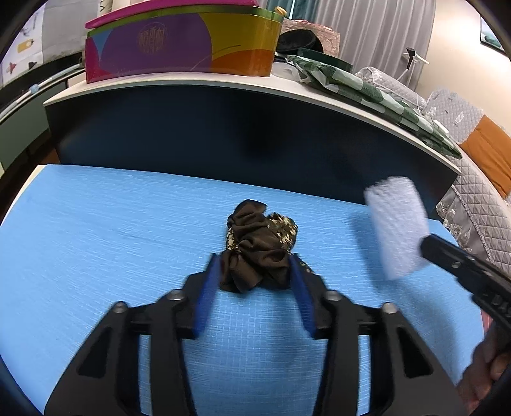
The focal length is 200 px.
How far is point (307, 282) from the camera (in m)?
0.086
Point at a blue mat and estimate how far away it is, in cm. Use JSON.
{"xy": [111, 243], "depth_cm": 12.6}
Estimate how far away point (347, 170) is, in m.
0.187
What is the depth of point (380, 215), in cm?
14.3
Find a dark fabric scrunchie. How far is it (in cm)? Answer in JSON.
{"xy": [260, 248], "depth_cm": 11.0}
